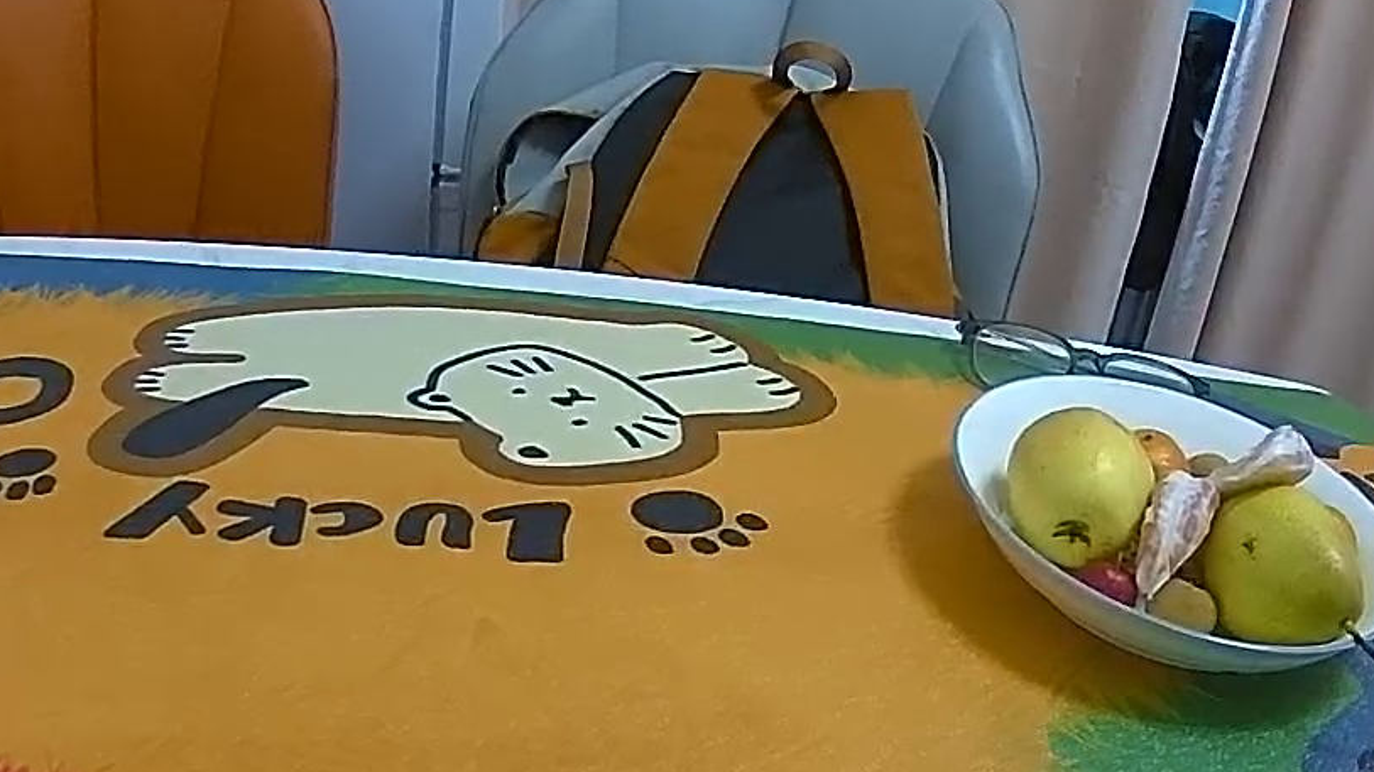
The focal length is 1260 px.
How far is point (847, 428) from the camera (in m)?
0.59
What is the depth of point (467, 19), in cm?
116.3
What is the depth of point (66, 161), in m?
1.01
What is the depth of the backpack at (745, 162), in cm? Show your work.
Physical span ≈ 34.0 cm
Opposite edges: (515, 134), (941, 187)
Apparent span = √((941 − 515)² + (187 − 134)²) = 429 px
Distance = focal length × physical span / apparent span = 1260 × 34.0 / 429 = 99.9 cm
